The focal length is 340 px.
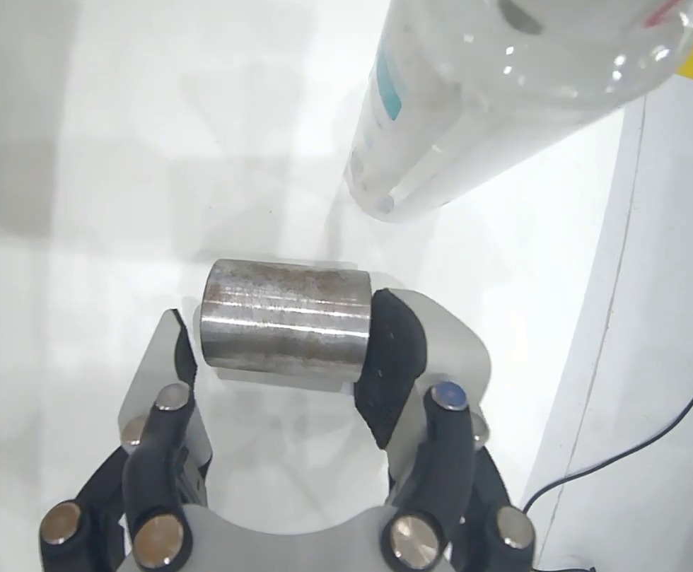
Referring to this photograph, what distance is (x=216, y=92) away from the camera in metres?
0.129

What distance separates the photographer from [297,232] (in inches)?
5.32

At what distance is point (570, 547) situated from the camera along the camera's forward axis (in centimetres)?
78.9

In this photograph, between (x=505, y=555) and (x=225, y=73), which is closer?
(x=505, y=555)

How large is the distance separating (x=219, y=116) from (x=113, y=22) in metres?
0.060

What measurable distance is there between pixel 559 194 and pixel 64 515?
0.598 feet

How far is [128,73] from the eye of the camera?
0.126 m

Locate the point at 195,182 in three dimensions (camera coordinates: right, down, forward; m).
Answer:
(-0.061, -0.040, 0.131)

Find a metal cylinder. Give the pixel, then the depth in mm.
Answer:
(283, 317), 104 mm

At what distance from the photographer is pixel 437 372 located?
9.3 cm

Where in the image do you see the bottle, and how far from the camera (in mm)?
(467, 84), 49 mm

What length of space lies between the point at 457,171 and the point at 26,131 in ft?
0.557

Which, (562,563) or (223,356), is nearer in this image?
(223,356)

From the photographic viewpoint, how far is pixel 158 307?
0.437ft

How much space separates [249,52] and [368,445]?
0.166 m

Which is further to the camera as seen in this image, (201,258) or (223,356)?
(201,258)

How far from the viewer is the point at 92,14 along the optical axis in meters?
0.123

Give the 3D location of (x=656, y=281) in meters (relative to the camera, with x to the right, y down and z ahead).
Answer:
(0.654, -0.006, 0.765)

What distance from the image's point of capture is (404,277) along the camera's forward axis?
0.456 feet
